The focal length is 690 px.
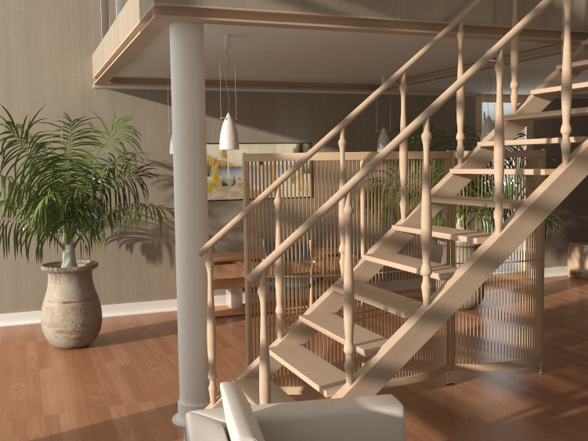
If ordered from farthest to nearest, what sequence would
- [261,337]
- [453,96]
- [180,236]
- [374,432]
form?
1. [453,96]
2. [180,236]
3. [261,337]
4. [374,432]

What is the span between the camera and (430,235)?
3348mm

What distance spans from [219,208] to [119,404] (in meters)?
3.35

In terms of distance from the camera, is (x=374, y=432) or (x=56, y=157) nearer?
(x=374, y=432)

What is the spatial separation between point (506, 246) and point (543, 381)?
6.33 ft

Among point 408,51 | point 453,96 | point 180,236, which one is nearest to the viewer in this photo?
point 180,236

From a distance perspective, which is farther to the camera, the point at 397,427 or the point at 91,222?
the point at 91,222

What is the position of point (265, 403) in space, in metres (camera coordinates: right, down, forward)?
(-0.13, 0.82, 3.10)

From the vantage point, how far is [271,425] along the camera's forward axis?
276cm

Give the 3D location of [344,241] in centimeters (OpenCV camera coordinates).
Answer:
(30, 13, 422)

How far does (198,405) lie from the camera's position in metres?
4.22

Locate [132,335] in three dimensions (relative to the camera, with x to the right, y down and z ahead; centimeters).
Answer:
(-150, 107, 644)

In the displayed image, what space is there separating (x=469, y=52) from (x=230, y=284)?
325cm

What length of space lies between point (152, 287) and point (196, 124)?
370 cm

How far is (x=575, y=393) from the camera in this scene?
472cm

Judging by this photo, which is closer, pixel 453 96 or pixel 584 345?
pixel 584 345

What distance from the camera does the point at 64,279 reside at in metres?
5.87

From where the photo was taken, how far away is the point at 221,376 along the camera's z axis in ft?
17.0

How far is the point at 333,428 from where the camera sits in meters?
2.81

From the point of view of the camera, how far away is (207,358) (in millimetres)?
4240

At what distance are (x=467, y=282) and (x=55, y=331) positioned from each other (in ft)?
12.5

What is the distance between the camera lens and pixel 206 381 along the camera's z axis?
424 cm

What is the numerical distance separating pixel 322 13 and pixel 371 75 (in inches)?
125
